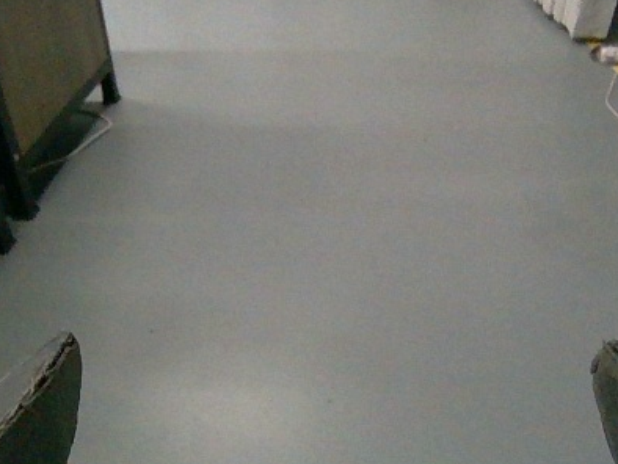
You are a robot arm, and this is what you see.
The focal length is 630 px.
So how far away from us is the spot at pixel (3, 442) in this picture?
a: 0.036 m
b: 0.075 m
b
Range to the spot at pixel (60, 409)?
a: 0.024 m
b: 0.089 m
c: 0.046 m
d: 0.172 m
b
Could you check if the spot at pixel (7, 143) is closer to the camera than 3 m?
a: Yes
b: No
a
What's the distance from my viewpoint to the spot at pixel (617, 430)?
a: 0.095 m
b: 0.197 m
a
